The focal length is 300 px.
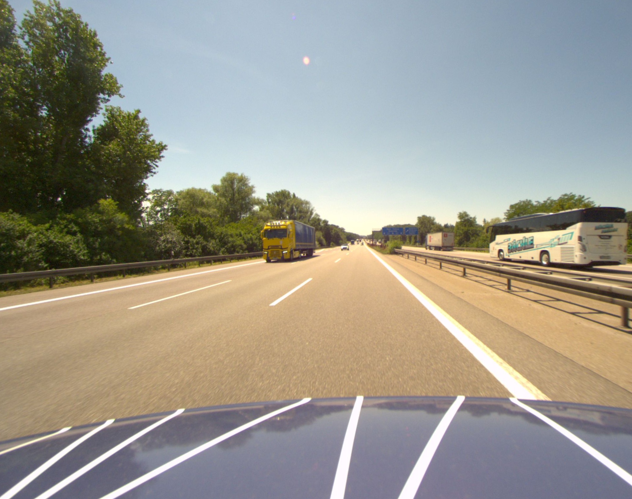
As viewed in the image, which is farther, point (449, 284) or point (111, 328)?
point (449, 284)

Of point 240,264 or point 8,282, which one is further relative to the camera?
point 240,264

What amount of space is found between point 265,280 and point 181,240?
16.3 metres

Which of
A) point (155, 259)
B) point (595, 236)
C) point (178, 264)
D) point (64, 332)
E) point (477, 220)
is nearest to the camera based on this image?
point (64, 332)

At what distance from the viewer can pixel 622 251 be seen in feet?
37.5

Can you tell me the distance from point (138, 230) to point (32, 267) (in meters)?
8.09

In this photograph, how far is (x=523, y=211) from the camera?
50.8 meters

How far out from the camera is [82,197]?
79.4 feet

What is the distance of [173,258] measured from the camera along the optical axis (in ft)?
75.7

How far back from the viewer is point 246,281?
1482 centimetres

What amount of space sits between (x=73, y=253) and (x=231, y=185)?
45.6m

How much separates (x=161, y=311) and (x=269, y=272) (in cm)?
1037

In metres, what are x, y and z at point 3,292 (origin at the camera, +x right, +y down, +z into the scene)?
(-13.21, 1.87, 15.17)

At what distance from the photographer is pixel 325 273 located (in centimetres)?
1689

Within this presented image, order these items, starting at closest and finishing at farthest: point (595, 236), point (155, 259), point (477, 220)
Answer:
1. point (595, 236)
2. point (155, 259)
3. point (477, 220)

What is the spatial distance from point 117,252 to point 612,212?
28.3m

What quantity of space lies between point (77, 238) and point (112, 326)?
1493 cm

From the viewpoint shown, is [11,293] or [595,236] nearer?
[595,236]

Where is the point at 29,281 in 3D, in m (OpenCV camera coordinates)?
(-11.25, 1.26, 13.94)

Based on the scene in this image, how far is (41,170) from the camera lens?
75.7ft

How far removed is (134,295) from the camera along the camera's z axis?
12208mm

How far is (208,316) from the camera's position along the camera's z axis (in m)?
7.74

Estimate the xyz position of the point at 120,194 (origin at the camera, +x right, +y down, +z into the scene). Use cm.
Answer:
(-1446, -422, 2522)
